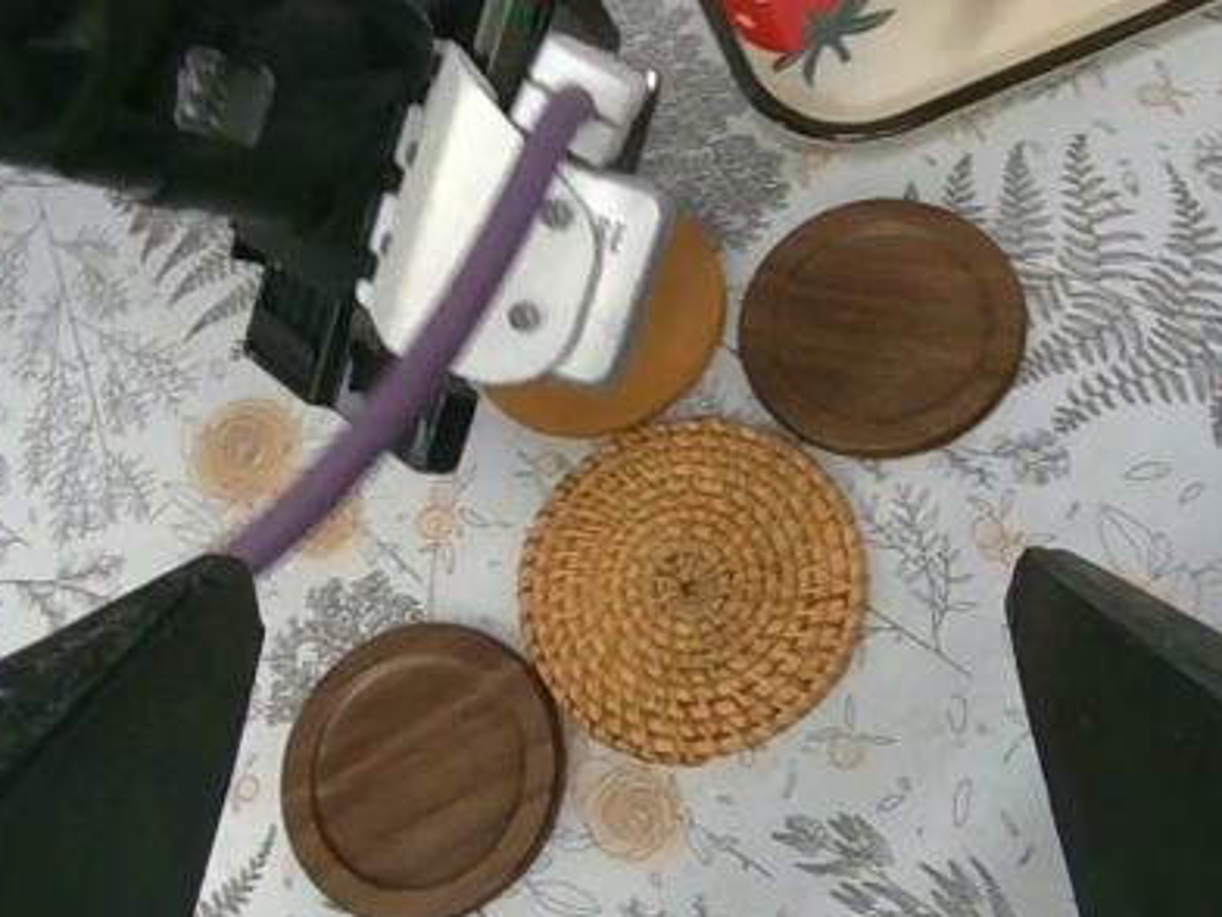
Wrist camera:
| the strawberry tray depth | 47.0 cm |
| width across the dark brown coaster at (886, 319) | 9.0 cm |
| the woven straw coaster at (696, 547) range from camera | 41.5 cm |
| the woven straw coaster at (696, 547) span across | 10.6 cm |
